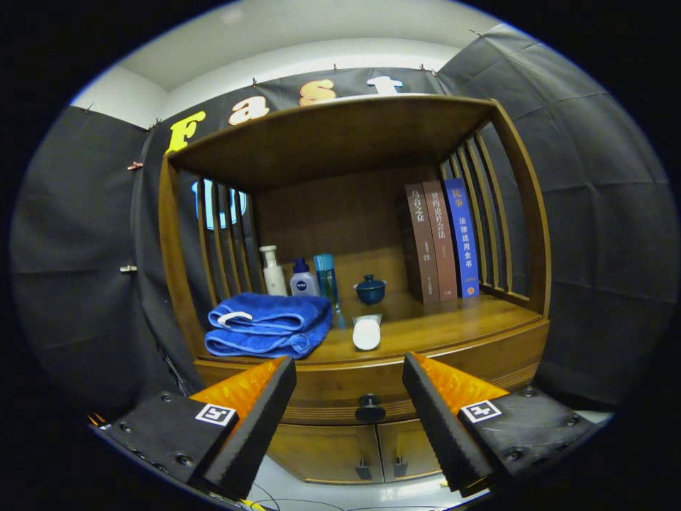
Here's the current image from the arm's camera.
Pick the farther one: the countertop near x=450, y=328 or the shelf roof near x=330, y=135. shelf roof
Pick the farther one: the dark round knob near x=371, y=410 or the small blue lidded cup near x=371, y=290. small blue lidded cup
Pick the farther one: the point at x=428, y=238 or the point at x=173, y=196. point at x=428, y=238
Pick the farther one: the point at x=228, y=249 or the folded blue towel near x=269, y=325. point at x=228, y=249
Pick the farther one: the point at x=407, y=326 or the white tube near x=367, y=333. point at x=407, y=326
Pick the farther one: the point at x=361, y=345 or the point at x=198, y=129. point at x=198, y=129
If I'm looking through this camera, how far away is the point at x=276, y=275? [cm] 48.8
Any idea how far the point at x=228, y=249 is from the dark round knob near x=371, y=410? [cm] 44.1
